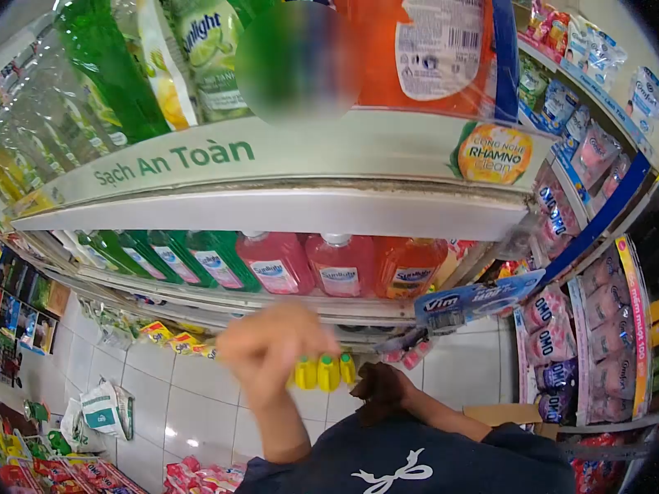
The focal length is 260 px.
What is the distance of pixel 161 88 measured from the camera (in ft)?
0.425

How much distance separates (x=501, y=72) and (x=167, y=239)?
19.76 inches

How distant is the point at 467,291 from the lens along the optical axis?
257 millimetres

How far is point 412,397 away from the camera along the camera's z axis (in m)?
0.409

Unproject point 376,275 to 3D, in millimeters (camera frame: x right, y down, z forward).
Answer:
(78, 47, 415)

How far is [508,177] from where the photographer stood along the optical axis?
150mm

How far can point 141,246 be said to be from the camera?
16.28 inches

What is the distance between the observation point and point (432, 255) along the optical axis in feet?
1.073

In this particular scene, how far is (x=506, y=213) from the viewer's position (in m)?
0.161

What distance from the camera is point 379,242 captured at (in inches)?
14.29

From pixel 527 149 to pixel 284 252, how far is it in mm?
316

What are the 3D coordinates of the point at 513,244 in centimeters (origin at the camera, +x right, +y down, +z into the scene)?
(15.7, -0.2, 17.6)

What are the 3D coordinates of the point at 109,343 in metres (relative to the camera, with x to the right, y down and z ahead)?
(-1.467, 0.653, 1.134)

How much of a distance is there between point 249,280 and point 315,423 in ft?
3.522

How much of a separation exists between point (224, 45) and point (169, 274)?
54.4 centimetres

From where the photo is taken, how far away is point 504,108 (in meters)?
0.115
